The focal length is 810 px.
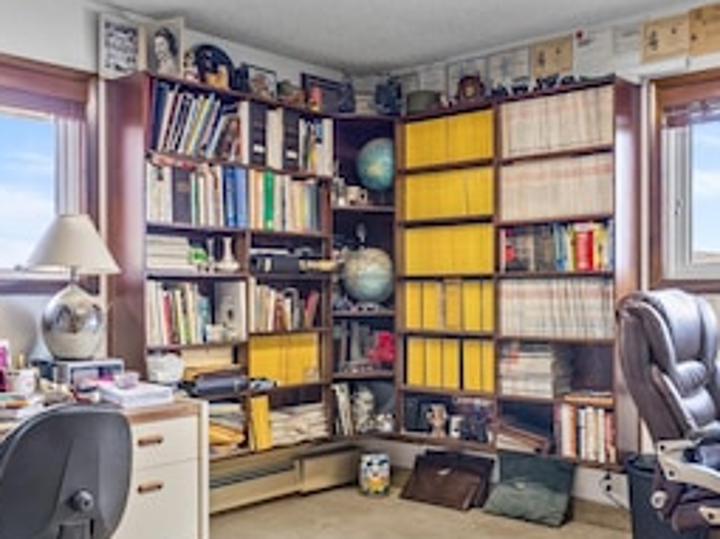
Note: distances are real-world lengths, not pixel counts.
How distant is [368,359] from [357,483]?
0.70 m

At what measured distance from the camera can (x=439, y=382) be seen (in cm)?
430

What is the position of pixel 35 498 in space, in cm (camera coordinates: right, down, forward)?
(-82, 57, 194)

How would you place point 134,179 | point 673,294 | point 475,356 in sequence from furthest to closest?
1. point 475,356
2. point 134,179
3. point 673,294

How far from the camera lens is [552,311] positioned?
3943 millimetres

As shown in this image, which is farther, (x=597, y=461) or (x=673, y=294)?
(x=597, y=461)

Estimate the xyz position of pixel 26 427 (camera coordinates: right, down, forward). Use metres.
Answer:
(-0.83, 0.39, 1.92)

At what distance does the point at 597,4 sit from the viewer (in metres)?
3.72

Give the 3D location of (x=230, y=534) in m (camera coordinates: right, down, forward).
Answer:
(-0.59, 1.19, 3.52)

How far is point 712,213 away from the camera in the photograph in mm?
3824

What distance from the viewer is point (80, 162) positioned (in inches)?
137

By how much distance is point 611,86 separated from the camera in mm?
3778

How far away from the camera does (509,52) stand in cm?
429

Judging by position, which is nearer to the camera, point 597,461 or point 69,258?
point 69,258

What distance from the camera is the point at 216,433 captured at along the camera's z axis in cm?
371

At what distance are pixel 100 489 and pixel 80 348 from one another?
1.03 metres

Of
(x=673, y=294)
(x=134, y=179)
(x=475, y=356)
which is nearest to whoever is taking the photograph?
(x=673, y=294)

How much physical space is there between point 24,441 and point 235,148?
7.38 ft

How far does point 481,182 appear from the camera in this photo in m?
4.20

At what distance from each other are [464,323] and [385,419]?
29.5 inches

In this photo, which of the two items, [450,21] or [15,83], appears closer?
[15,83]

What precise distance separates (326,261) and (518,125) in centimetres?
120

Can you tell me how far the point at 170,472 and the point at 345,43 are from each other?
2440 millimetres
